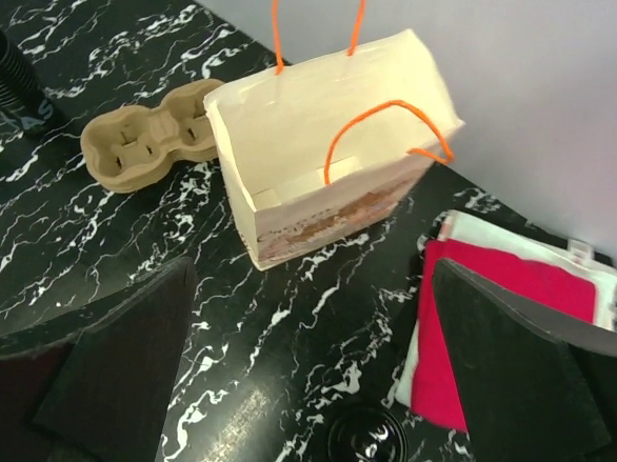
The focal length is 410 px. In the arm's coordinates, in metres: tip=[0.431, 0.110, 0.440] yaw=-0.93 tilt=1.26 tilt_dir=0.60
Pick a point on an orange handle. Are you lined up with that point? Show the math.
Orange handle: pixel (350, 52)
Spot straight below the gripper: (281, 350)
Gap right in the image ≈ 0.051 m
Gap up in the image ≈ 0.247 m
Image right, in the arm's axes = (cos(yaw), sin(yaw)) = (cos(-0.93), sin(-0.93)) = (0.598, -0.802)
Image up, in the arm's axes = (-sin(yaw), cos(yaw)) = (0.802, 0.598)
Move = gap right * image right + gap up * image up = 0.051 * (0.598, -0.802) + 0.247 * (0.802, 0.598) = (0.229, 0.107) m
Target = tip + move = (0.431, 0.110) + (0.229, 0.107) = (0.660, 0.217) m
Distance to move = sqrt(0.229^2 + 0.107^2) = 0.253 m
Lined up (within 0.02 m)? 0.253 >= 0.02, so no
